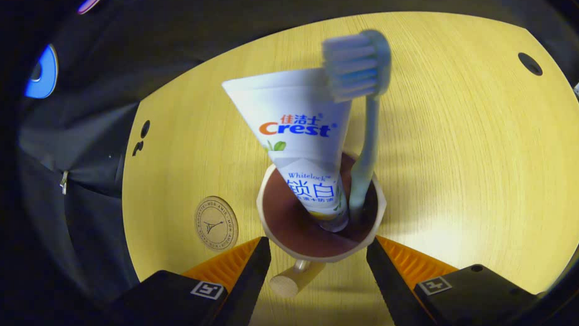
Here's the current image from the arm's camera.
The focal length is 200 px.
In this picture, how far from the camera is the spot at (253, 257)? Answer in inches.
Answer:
4.6 inches.
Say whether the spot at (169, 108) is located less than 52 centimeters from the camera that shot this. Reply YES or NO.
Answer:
YES
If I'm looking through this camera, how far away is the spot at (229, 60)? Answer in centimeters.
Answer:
That's 33.7 centimeters.
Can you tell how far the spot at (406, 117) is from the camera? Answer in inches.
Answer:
I'd estimate 7.5 inches.
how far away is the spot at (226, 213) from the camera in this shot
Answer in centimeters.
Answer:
It's 26.6 centimeters away.
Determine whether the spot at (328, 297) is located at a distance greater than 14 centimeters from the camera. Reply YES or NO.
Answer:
YES
